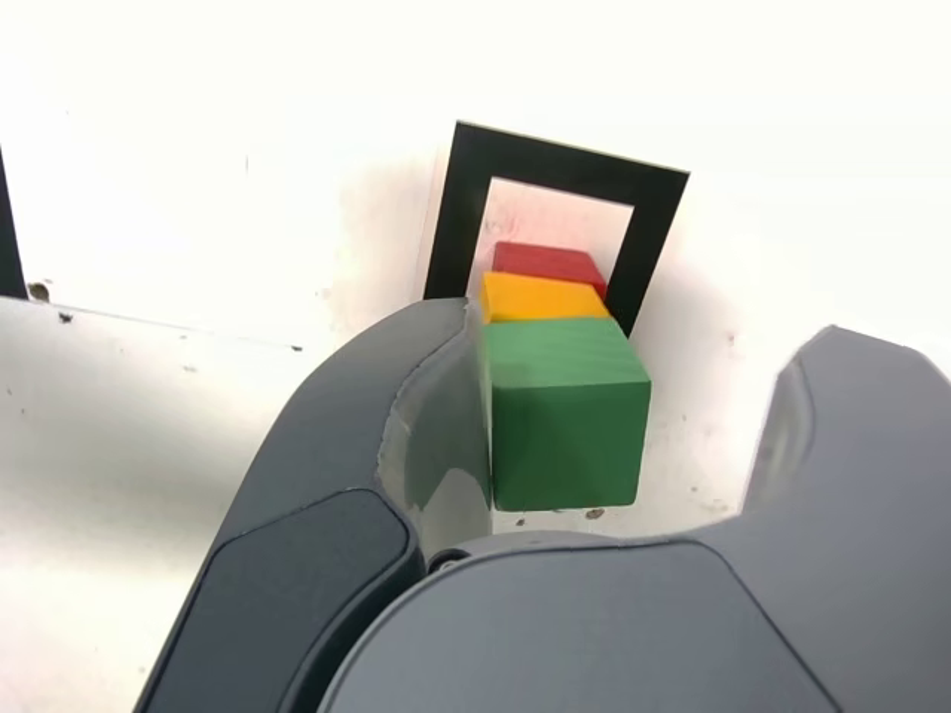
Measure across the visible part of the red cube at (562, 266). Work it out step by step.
True size ≈ 4.5 cm
Endpoints: (496, 249), (602, 277)
Size in the image = sqrt((602 - 496)^2 + (277 - 249)^2) = 110 px
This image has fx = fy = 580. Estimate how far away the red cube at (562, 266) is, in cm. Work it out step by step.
Depth = focal length * true size / size in the image = 580 * 4.5 / 110 = 23.7 cm
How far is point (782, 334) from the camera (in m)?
0.272
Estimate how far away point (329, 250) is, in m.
0.245
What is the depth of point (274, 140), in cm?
22.3
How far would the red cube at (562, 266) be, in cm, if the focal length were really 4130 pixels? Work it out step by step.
Depth = focal length * true size / size in the image = 4130 * 4.5 / 110 = 169.0 cm
